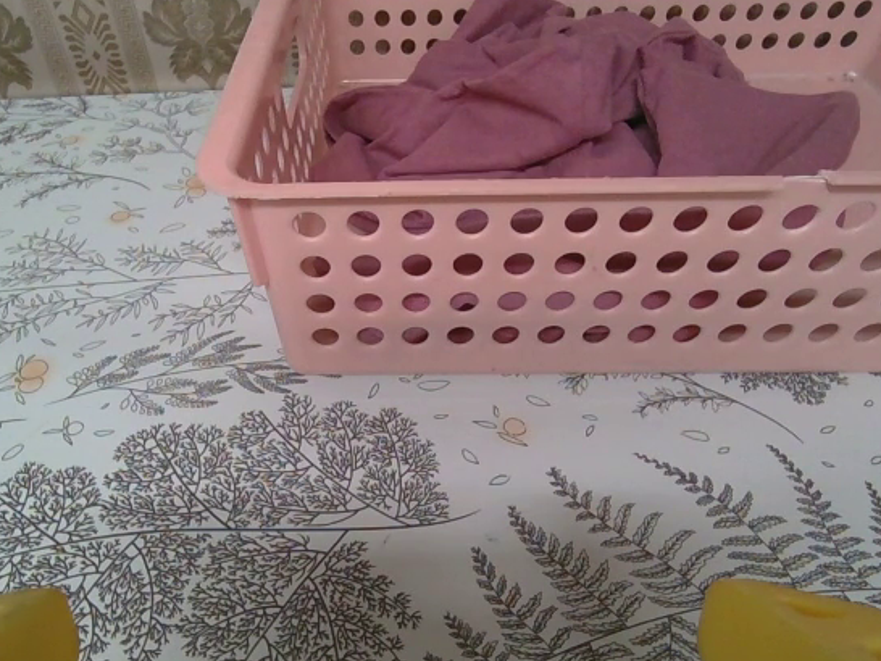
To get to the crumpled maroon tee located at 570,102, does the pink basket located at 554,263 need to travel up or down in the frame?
up
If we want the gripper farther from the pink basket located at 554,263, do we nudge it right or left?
left
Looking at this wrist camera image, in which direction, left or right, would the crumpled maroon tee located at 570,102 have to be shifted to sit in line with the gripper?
left
